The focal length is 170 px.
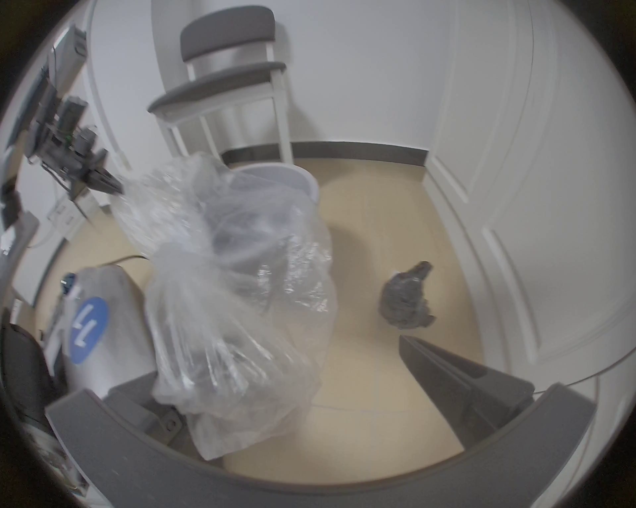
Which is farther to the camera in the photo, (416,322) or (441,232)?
(441,232)

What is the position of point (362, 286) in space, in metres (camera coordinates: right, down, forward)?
(0.103, 0.075, 0.396)

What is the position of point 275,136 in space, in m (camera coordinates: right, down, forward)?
(-0.233, -0.629, 0.792)

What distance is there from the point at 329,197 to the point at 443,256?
0.42 metres

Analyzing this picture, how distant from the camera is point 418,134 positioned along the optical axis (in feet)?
2.19

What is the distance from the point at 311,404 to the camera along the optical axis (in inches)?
9.86

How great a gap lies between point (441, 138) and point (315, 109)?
0.57 m

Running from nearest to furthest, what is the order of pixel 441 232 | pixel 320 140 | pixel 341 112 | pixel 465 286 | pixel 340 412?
pixel 340 412
pixel 465 286
pixel 441 232
pixel 341 112
pixel 320 140

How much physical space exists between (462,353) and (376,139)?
91.5cm

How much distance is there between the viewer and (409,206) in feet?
1.86

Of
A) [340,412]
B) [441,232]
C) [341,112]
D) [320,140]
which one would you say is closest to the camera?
[340,412]

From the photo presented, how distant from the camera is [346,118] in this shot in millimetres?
684

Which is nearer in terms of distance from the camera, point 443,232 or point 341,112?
point 443,232

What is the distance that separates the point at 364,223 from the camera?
520 millimetres

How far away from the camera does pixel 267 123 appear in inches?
28.87

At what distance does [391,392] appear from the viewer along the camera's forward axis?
0.26 meters

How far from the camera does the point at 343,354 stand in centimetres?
30.8

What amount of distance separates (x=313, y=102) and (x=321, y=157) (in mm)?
279

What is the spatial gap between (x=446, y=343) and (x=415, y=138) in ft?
2.90

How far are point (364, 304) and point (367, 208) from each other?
0.33 metres

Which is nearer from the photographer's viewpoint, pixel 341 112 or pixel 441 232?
pixel 441 232

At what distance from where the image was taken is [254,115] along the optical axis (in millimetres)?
704

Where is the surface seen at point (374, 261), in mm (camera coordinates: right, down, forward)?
(143, 19, 435)
